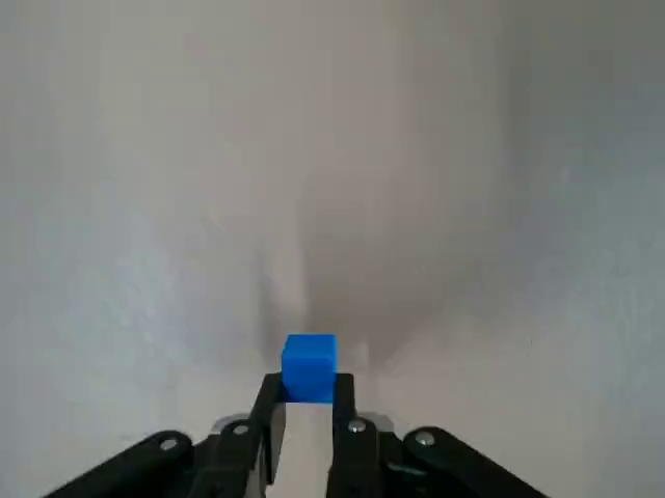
1. Roughly how far is point x=329, y=396 from the blue magnetic cube near x=310, y=363 in the actual scene? Measure in centimetres.
I'd say 1.4 centimeters.
2. Hey, which is nearer the camera, the blue magnetic cube near x=310, y=363 or point x=579, y=279?
That would be the blue magnetic cube near x=310, y=363.
3. For this image, determine the depth of point x=396, y=146. Measure in centimetres.
That's 17.6 centimeters.
4. What is the depth value of point x=209, y=289? Measure in centimetres.
About 18.5 centimeters.
